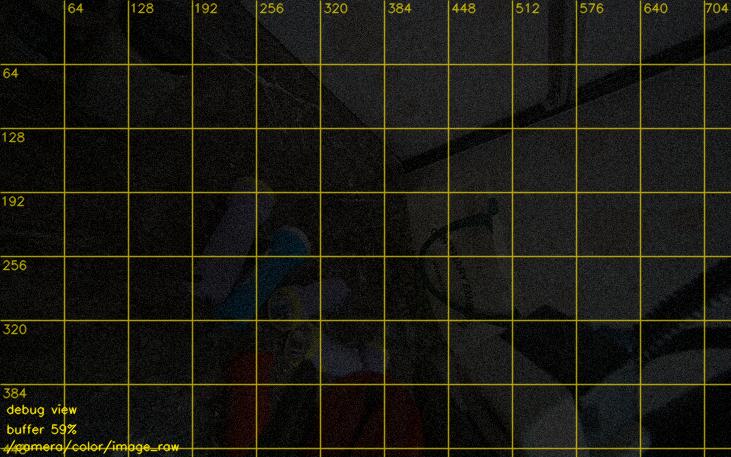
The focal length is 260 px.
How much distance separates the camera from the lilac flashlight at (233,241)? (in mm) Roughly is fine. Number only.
246
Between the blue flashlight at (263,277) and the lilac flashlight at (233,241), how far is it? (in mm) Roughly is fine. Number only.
45
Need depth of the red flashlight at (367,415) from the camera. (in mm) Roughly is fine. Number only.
71
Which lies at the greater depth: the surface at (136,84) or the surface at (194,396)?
surface at (194,396)
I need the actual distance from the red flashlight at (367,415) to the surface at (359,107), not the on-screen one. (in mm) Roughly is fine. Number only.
646
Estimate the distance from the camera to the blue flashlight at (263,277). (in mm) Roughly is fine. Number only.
262
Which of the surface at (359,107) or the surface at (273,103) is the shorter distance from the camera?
surface at (273,103)
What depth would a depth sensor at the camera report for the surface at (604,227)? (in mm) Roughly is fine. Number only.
566
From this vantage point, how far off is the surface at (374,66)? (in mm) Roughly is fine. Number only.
533
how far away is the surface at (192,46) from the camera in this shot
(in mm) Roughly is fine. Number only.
177
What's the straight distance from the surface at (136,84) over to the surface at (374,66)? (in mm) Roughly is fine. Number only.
458
